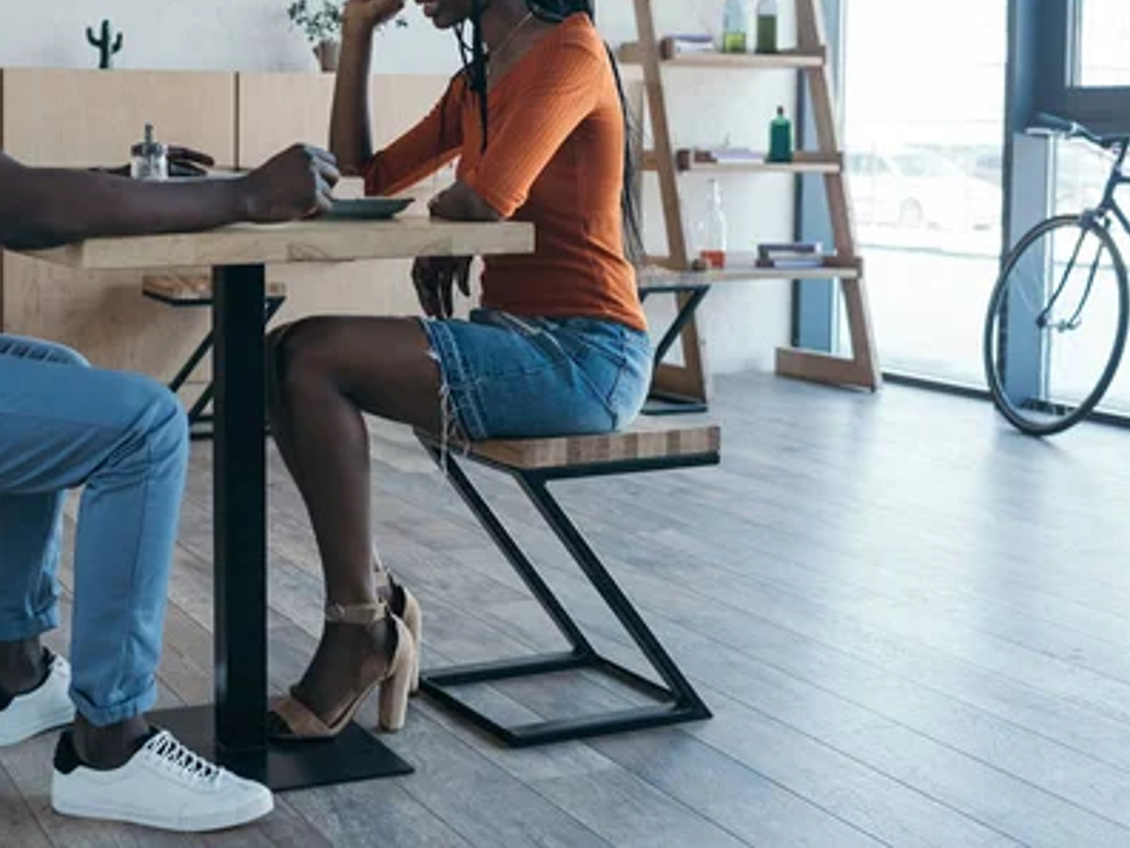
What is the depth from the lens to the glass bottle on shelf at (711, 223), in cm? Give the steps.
Opposite edges: (713, 178), (713, 269)
Actual size parallel to the image plane ≈ 29.5 cm
Size in pixels = 269 − 178 = 91 px
Focal length ≈ 1830 px
Depth = focal length × actual size ÷ size in pixels = 1830 × 29.5 ÷ 91 = 593.2 cm
